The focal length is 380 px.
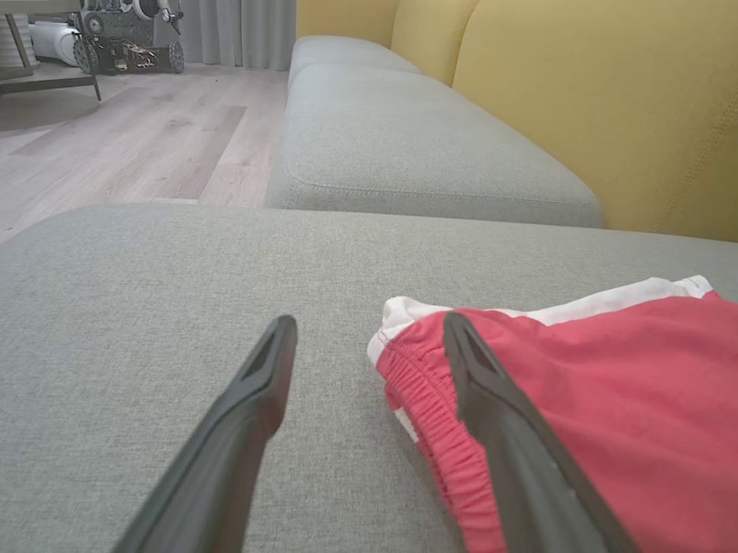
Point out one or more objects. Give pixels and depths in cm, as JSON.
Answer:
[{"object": "yellow backrest", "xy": [644, 116], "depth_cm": 61.6}, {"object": "wood floor", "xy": [68, 153], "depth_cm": 135.5}]

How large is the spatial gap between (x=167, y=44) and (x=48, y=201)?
2254mm

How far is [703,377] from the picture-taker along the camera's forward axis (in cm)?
20.2

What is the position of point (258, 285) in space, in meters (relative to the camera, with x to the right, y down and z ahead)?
(-0.079, 0.006, 0.269)

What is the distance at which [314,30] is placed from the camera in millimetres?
2493

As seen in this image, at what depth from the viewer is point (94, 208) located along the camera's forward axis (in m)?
0.379

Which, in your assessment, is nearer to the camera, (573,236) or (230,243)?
(230,243)

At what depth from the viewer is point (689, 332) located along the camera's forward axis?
0.231 m

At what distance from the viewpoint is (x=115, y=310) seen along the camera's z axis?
0.238 m

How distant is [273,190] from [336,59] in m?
1.255

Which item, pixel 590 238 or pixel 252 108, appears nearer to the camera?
pixel 590 238

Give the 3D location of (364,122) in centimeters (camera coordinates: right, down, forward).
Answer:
(-0.8, -28.9, 71.4)

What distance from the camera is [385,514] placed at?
0.154 metres

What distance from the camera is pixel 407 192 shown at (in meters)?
0.562

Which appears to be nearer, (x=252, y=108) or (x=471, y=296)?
(x=471, y=296)

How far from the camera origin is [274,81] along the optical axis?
2.856 metres

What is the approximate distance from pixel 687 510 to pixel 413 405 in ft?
0.351
